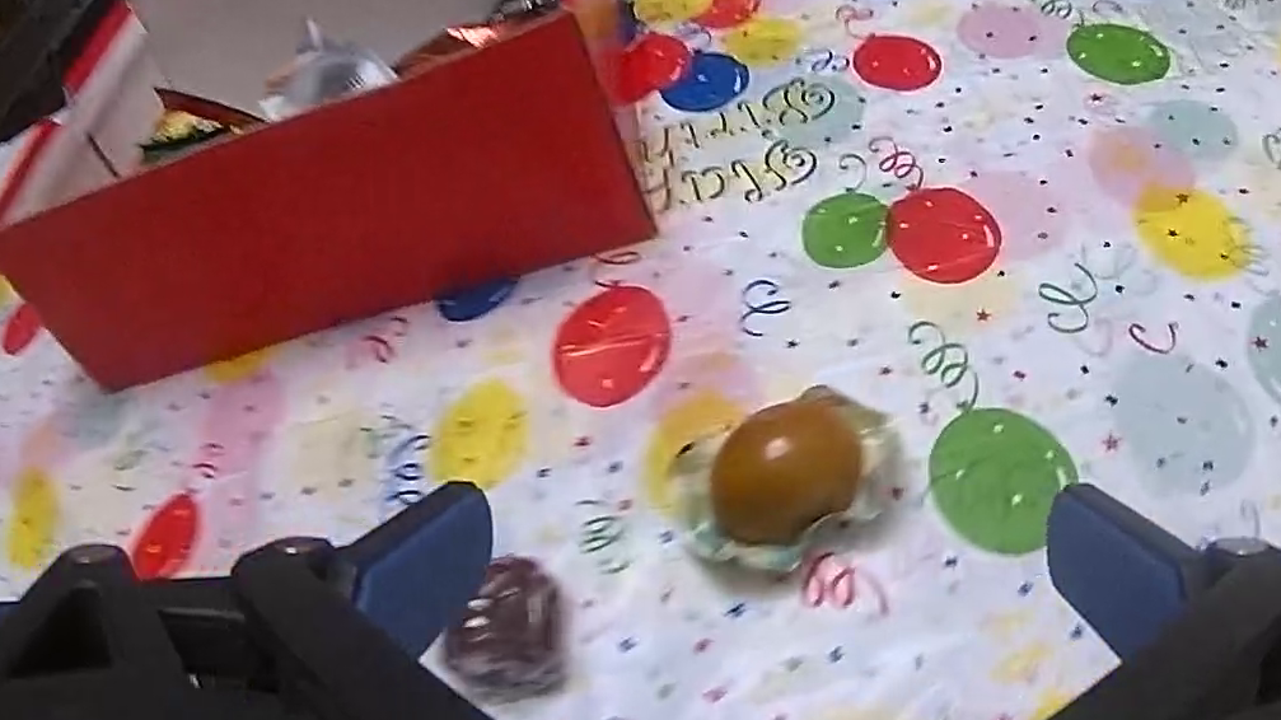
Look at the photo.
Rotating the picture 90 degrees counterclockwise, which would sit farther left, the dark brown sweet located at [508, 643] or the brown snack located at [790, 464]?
the brown snack

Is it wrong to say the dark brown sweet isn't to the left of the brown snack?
yes

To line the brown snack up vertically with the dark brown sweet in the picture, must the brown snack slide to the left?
yes

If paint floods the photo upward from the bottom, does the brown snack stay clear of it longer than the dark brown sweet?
yes

